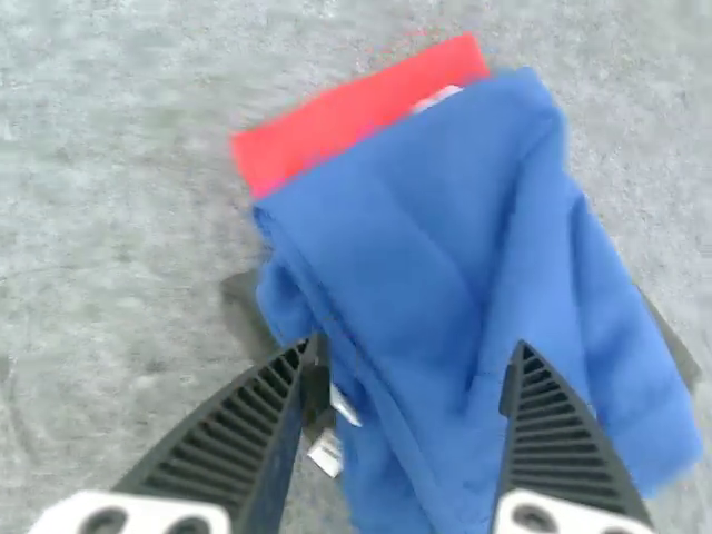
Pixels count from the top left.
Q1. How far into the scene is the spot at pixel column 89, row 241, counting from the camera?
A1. ~239 millimeters

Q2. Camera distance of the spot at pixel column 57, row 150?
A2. ~243 millimeters

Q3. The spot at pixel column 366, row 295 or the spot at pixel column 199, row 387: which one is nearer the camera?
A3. the spot at pixel column 366, row 295

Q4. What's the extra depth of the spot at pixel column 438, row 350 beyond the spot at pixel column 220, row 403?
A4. ~80 millimeters

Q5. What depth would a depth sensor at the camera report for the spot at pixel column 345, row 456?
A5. ~194 millimeters

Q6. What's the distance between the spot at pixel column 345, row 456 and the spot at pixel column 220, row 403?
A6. ~106 millimeters

